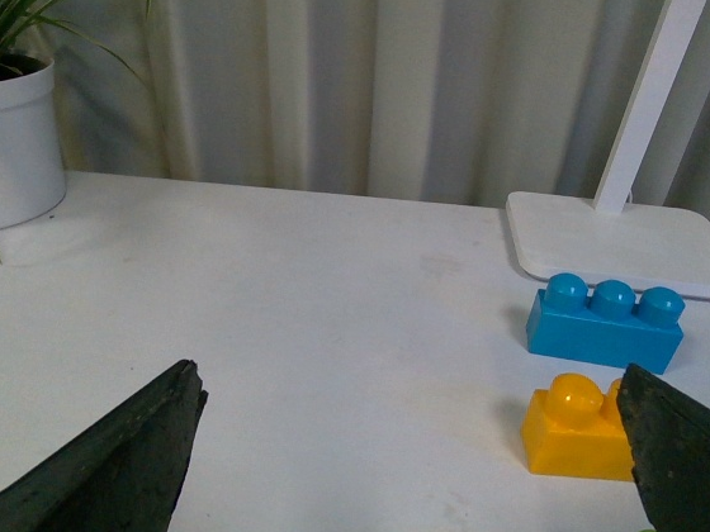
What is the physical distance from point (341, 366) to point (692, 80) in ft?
1.600

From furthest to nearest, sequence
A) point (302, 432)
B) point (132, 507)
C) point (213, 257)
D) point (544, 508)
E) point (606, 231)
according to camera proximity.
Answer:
point (606, 231) → point (213, 257) → point (302, 432) → point (544, 508) → point (132, 507)

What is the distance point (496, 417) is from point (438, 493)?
0.233 ft

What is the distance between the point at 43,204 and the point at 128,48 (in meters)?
0.223

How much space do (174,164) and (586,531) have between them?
61.2 cm

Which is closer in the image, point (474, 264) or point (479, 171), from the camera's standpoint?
point (474, 264)

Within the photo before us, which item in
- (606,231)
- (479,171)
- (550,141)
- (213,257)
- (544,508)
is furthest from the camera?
(479,171)

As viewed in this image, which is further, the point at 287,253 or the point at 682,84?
the point at 682,84

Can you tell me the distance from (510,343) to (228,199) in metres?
0.354

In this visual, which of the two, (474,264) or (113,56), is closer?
(474,264)

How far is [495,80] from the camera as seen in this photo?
0.593m

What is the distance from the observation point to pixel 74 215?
522mm

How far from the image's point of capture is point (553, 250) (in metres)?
0.472

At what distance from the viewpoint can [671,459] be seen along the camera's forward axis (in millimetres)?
82

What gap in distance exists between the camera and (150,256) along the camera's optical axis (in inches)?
18.31

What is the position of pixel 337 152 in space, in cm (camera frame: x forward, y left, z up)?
(65.6, 2.2, 14.5)

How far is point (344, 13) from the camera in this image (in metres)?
0.568

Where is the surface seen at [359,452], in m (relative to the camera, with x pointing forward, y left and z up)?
(0.292, -0.003, -0.110)

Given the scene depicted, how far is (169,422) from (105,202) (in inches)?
21.04

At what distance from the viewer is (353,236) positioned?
0.516m

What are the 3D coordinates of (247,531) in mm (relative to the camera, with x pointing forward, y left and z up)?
(249, 54, -134)

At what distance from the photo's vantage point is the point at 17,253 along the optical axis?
0.456 meters

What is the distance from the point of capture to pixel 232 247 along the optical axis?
1.597 feet
